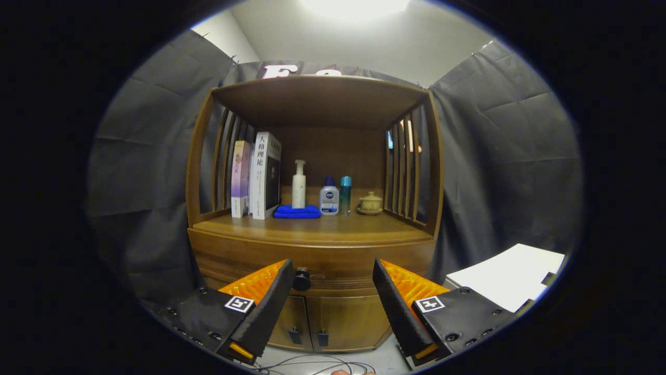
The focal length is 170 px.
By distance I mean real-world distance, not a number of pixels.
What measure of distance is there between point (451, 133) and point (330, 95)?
1119 millimetres

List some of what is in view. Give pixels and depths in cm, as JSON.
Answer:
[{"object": "white pump bottle", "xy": [298, 185], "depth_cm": 53.0}, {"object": "saucer", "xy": [370, 212], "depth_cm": 55.1}, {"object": "drawer", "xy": [333, 266], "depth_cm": 28.2}, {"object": "folded blue cloth", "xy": [296, 211], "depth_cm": 47.3}, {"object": "cabinet", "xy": [312, 244], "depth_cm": 28.7}, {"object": "slim teal bottle", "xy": [345, 194], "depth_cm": 55.0}]

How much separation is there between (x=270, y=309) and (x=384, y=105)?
21.02 inches

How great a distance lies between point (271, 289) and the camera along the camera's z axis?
0.292 ft

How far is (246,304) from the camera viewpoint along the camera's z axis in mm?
61

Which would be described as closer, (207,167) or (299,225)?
(299,225)

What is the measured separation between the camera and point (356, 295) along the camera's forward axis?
28.3 centimetres

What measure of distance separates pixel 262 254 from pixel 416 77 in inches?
92.25

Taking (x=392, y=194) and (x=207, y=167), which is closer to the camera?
(x=392, y=194)

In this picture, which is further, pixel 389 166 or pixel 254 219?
pixel 389 166

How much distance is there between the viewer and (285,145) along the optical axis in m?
0.62

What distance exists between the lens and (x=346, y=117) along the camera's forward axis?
0.52 metres

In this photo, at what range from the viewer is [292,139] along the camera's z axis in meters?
0.62

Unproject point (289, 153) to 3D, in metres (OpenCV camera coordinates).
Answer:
(-0.183, -0.179, 0.624)

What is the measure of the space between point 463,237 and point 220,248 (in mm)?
1100

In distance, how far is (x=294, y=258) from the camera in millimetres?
280

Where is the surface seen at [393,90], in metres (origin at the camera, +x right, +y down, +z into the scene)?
(0.138, -0.291, 0.325)

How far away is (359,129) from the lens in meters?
0.63
